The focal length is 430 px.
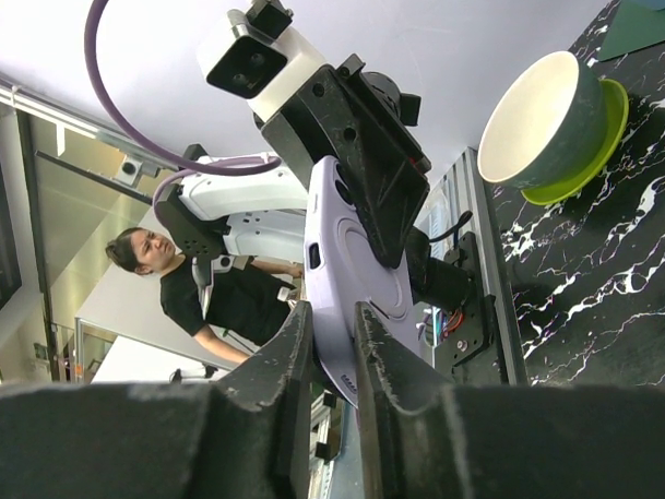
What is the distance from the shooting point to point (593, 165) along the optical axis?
0.435 m

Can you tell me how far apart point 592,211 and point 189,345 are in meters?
2.138

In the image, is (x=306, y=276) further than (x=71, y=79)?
No

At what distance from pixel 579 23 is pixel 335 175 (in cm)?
57.8

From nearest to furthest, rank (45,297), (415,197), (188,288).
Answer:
(415,197) → (188,288) → (45,297)

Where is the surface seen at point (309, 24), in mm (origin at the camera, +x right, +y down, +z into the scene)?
(-35, -347, 657)

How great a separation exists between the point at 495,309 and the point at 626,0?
40.1 centimetres

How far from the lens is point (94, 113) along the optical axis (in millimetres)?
835

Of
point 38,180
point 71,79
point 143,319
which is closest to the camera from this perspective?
point 71,79

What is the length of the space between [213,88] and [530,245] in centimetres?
58.7

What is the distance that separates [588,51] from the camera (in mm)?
538

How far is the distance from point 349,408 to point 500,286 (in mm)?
429

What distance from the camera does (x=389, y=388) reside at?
7.3 centimetres

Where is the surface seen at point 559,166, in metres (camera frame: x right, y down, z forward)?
(0.234, -0.085, 0.433)

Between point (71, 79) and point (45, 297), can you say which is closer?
point (71, 79)

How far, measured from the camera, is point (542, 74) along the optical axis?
485 mm

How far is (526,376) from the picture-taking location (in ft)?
1.415

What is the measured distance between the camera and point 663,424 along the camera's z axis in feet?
0.102

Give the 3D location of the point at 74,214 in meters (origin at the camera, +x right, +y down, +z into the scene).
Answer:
(-2.071, -0.280, 3.449)

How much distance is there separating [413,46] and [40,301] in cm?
445.4

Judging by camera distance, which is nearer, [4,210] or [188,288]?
[188,288]

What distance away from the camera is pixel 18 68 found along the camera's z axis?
78.4cm

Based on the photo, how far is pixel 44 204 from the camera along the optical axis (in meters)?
3.398
